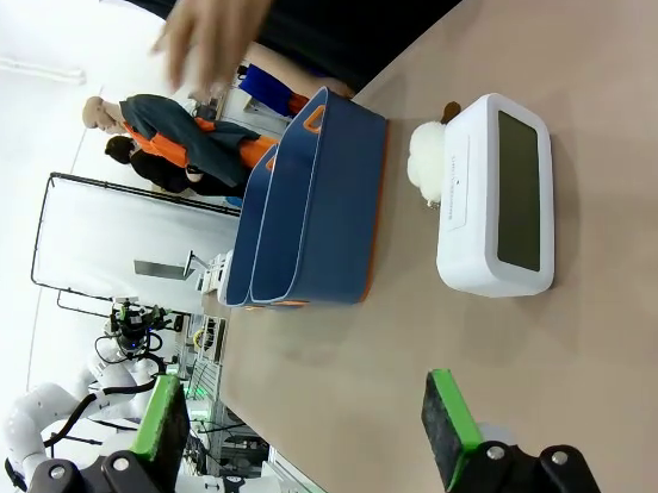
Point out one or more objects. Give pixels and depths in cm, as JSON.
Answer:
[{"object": "baskets", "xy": [314, 206], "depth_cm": 48.4}]

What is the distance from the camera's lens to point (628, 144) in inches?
9.10

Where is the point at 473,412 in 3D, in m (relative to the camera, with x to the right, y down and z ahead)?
(0.114, 0.131, 0.311)

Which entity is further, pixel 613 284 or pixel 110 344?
pixel 110 344

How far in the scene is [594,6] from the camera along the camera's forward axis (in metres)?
0.266

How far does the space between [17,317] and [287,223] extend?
3.751 m

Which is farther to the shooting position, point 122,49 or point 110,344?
point 122,49

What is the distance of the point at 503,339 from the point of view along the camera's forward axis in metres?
0.304

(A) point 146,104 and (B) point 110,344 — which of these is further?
(A) point 146,104

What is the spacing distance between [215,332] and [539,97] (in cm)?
197.9

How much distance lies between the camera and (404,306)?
0.438 meters

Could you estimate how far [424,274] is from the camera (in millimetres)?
420

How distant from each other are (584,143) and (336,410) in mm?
413

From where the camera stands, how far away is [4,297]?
3.111 m

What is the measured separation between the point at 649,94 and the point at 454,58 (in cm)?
26.6

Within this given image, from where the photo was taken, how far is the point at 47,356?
317.8cm

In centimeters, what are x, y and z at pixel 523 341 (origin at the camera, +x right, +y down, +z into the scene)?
(14.1, 6.8, 28.5)

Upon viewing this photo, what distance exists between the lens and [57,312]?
10.817ft
